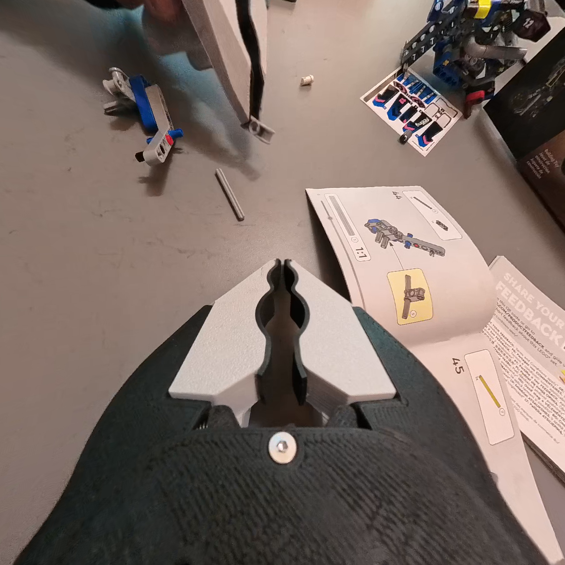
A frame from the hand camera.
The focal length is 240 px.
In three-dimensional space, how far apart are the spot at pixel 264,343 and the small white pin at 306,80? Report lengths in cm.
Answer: 22.9 centimeters.
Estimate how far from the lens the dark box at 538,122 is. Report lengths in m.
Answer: 0.210 meters.
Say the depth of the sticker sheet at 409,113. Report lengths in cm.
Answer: 22.3 centimeters.
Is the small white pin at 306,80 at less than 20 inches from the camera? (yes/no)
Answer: Yes.
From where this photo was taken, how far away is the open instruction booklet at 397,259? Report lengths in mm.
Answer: 150 millimeters.
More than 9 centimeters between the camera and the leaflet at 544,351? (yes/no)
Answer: Yes.
